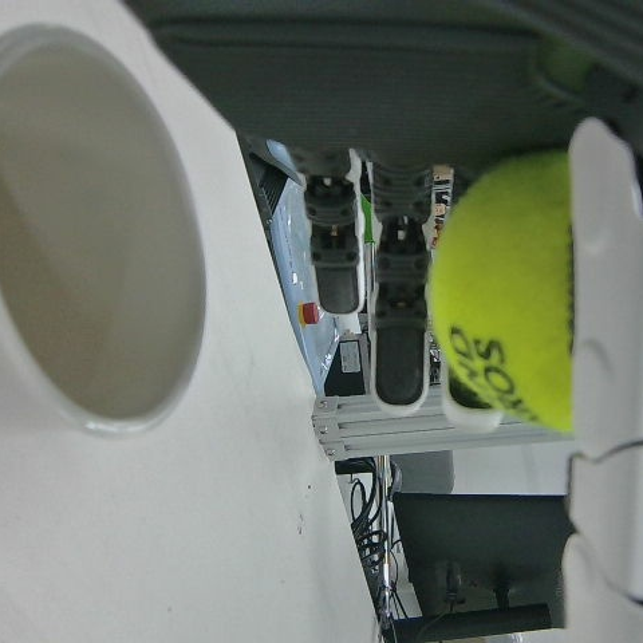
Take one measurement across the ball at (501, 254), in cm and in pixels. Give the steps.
Actual size ≈ 4.3 cm
Edges: (501, 162), (501, 409)
Size in pixels = 409 − 162 = 247 px
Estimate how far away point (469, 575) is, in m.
1.086
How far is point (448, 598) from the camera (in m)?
1.125
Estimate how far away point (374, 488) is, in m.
0.886
